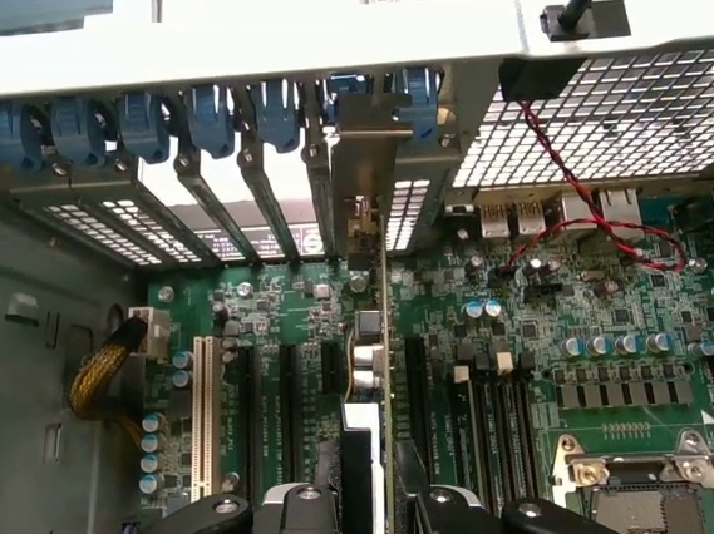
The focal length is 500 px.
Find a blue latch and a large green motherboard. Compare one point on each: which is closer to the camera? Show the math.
Blue latch: at (142, 124), depth ≈ 14.3 cm
Large green motherboard: at (591, 404), depth ≈ 22.8 cm
Comparison: 14.3 < 22.8
Answer: blue latch
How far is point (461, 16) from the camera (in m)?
0.114
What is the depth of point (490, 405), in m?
0.232
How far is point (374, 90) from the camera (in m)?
0.146
